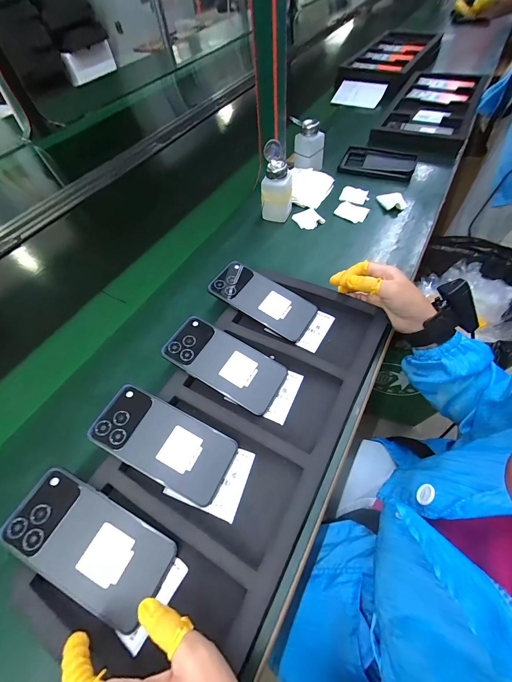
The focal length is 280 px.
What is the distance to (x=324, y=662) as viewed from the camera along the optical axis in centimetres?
32.8

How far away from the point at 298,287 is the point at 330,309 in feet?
0.204

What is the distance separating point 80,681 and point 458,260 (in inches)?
36.01

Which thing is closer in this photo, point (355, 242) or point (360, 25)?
point (355, 242)

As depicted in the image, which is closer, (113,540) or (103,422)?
(113,540)

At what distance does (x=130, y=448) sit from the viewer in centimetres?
32.2

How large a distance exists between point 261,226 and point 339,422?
43.2 cm

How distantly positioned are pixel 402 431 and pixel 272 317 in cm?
83.4

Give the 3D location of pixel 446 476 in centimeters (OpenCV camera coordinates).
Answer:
(17.7, 12.6, 26.5)

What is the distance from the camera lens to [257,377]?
1.236ft

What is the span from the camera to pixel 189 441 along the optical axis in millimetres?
332

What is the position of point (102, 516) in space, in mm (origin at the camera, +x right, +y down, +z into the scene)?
(-157, 179, 291)

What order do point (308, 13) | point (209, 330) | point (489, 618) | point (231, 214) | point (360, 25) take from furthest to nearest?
1. point (308, 13)
2. point (360, 25)
3. point (231, 214)
4. point (209, 330)
5. point (489, 618)

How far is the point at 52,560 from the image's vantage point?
10.62 inches

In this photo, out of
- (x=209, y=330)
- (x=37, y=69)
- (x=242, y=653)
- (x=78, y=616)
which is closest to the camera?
(x=242, y=653)

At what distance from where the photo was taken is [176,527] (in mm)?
286

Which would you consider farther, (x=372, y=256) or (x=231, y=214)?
(x=231, y=214)

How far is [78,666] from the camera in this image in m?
0.207

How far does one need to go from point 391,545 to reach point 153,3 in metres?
2.406

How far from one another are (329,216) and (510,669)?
1.987 feet

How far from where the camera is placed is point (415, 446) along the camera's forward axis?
492 millimetres

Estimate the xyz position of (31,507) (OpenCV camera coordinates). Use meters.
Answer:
(-0.226, 0.168, 0.287)

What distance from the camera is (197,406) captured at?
0.355 metres
